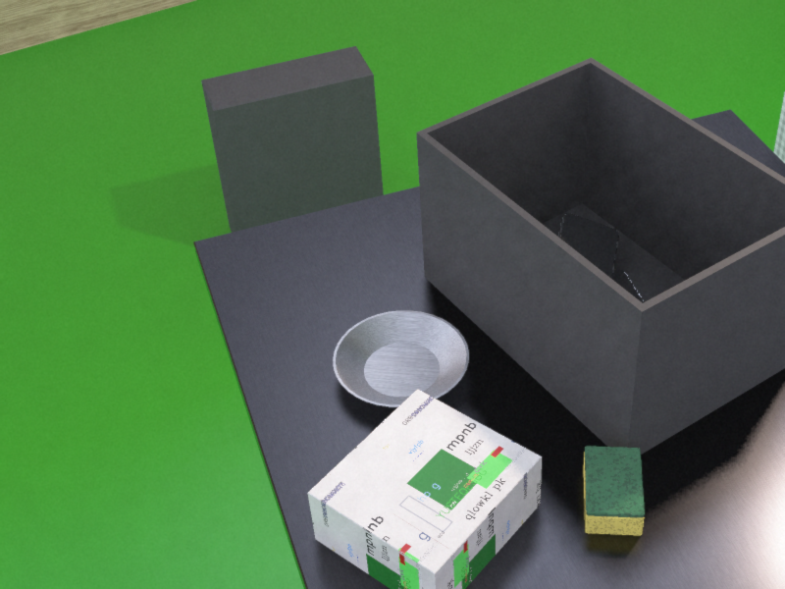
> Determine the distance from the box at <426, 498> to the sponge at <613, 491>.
20 cm
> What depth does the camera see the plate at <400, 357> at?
142 cm
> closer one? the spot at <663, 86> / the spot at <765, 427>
the spot at <765, 427>
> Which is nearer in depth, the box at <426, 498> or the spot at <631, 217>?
the box at <426, 498>
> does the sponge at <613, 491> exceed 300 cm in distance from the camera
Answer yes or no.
no
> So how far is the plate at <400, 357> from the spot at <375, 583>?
31 cm
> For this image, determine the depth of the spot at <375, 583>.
120 cm
